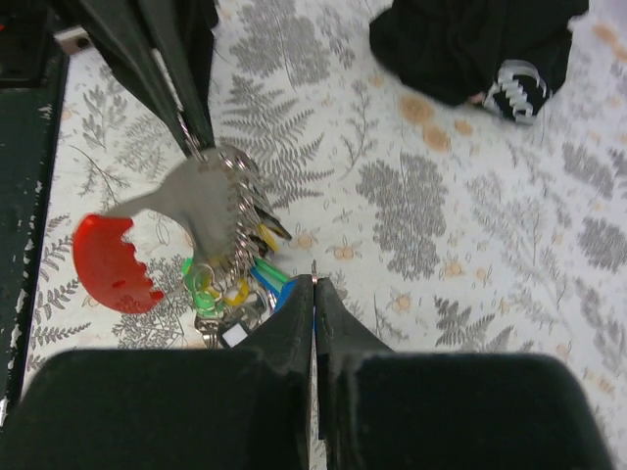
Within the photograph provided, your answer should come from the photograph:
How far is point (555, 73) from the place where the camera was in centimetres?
42.7

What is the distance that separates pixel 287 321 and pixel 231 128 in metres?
0.290

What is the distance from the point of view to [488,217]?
1.178 feet

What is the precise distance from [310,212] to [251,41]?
21.2 centimetres

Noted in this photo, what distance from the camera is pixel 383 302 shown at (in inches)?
12.06

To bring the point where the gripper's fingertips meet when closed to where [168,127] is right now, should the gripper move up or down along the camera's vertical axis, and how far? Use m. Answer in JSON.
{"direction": "up", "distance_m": 0.064}

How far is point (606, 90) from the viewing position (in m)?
0.474

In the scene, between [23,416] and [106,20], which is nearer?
[23,416]

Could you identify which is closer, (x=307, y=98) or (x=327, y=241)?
(x=327, y=241)

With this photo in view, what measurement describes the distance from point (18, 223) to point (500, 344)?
0.384m

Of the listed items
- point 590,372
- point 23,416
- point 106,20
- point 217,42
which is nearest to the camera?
point 23,416

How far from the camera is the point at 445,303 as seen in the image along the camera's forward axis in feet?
1.034

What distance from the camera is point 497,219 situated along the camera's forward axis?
360 mm

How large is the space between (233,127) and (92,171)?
0.124 metres

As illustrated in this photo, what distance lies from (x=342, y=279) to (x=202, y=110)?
0.606ft

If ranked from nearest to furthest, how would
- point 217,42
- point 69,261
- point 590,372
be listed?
point 69,261
point 590,372
point 217,42

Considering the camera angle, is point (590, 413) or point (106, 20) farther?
point (106, 20)

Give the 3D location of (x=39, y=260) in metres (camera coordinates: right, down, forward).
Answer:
(-0.201, 0.016, 0.275)

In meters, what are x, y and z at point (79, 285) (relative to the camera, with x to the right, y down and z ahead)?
(-0.170, 0.033, 0.272)

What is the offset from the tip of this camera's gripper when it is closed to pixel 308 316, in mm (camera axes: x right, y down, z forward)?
(-2, 2, -45)

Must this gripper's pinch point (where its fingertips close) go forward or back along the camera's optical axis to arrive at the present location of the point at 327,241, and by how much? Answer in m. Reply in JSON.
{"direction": "forward", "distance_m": 0.171}

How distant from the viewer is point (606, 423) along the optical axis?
0.295m

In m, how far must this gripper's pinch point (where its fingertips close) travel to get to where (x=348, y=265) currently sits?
0.167

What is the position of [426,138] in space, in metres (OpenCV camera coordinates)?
(0.111, -0.102, 0.388)

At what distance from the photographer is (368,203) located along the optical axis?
1.126 ft

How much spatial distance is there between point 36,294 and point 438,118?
38.8 centimetres

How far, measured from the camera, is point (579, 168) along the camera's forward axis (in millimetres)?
407
